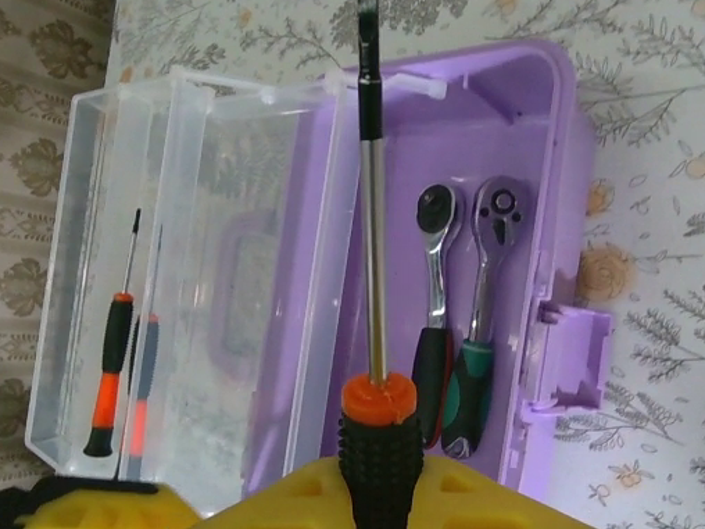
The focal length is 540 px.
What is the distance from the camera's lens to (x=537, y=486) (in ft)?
0.82

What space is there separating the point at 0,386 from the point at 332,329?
1.780 feet

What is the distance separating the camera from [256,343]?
0.41 metres

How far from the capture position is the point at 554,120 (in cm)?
21.5

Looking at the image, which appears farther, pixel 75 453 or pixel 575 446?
pixel 75 453

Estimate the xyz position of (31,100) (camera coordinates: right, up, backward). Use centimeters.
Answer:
(-36.8, 18.7, -63.7)

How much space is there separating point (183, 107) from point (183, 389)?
0.852 ft

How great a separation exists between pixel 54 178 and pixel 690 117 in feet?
2.16

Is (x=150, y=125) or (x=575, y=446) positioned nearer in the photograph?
(x=575, y=446)

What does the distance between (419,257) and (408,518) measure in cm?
26.0

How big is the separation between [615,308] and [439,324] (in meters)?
0.09

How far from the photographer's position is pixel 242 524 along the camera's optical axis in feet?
0.23

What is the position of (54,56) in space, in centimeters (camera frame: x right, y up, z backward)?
(-34.9, 24.4, -65.3)

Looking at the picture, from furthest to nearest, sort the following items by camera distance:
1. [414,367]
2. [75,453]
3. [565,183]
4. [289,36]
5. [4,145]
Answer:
[4,145] > [289,36] > [75,453] > [414,367] > [565,183]

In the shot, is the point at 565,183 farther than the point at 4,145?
No

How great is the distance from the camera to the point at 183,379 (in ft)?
1.52

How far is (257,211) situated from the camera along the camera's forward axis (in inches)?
16.96

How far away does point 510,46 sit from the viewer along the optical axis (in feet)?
0.76

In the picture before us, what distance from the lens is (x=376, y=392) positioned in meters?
0.08

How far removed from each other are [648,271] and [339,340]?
0.18 metres

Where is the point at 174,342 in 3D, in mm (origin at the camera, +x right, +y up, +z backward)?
(-96, -42, -295)

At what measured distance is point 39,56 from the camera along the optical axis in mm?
641

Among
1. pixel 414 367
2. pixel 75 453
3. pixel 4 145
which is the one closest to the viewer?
pixel 414 367
